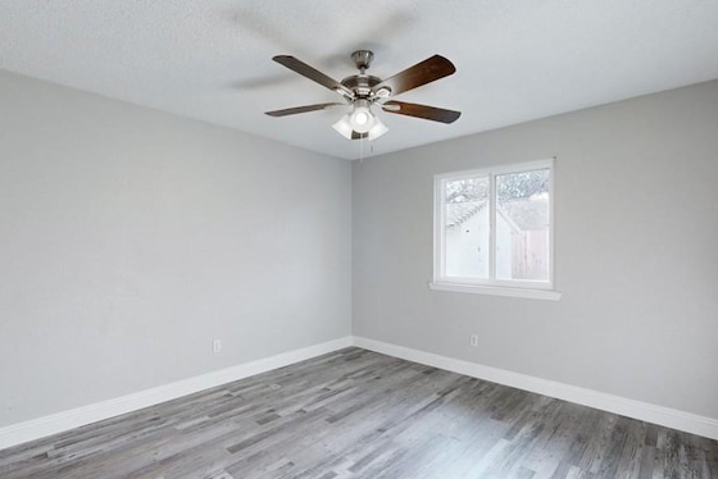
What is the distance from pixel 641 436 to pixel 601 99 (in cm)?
259

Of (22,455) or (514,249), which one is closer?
(22,455)

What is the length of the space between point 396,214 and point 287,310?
1.77 m

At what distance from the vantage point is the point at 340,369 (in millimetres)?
3943

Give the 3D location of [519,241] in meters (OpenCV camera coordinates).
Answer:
(1.61, 0.02, 3.59)

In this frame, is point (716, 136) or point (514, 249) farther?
point (514, 249)

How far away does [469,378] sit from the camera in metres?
3.71

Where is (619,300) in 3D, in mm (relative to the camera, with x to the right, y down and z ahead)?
(2149, 504, 2957)

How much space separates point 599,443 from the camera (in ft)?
8.13

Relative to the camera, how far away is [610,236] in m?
3.01

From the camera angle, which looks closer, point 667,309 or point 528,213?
point 667,309

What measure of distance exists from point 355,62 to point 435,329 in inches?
116

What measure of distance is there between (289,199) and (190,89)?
65.2 inches

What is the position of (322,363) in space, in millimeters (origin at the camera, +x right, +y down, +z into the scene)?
(-429, 1453, 4157)

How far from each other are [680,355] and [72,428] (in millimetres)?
4599

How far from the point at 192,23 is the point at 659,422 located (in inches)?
165

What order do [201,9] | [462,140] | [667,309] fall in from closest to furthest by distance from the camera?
[201,9] → [667,309] → [462,140]

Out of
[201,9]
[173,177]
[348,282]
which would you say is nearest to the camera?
[201,9]

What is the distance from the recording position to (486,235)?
383 centimetres

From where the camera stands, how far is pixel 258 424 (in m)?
2.72

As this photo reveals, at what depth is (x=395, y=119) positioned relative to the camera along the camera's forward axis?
11.1ft

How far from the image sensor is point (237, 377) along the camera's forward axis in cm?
363

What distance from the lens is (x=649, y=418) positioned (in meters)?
2.78
